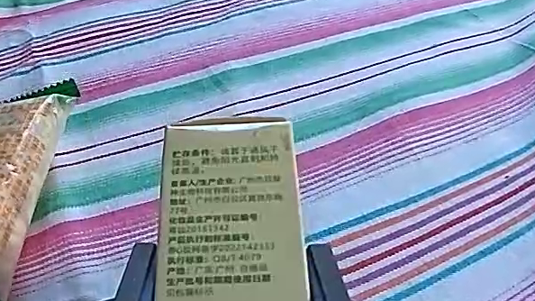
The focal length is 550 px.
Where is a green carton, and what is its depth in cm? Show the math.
Position in the image: (234, 267)
Endpoints: (156, 278), (306, 273)
Apparent size = sqrt((306 - 156)**2 + (278 - 273)**2) = 150 px
Actual size ~ 2.9 cm
Depth = focal length * actual size / apparent size = 550 * 2.9 / 150 = 10.6 cm
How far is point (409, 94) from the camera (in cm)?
22.7
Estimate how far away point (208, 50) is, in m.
0.269
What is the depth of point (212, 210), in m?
0.115
